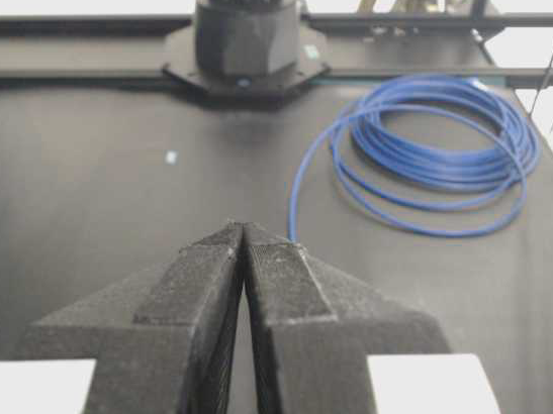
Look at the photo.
Prompt: How far away does the spot at pixel (336,24) sit from the point where this was shot?
Response: approx. 79.3 centimeters

Prompt: Please tell me the depth of the spot at pixel (459,23) as seen from the camera.
Response: approx. 80.1 centimeters

Prompt: Depth reading at the spot at pixel (24,21)?
Response: approx. 77.7 centimeters

Prompt: More than 100 centimeters between the camera and the spot at pixel (372,25)? True or false?
Response: false

Prompt: From the spot at pixel (24,21), how far is the spot at pixel (459,23)?
Response: approx. 53.5 centimeters

Prompt: how far away is the spot at pixel (336,24) from the spot at pixel (372,25)
Response: approx. 4.5 centimeters

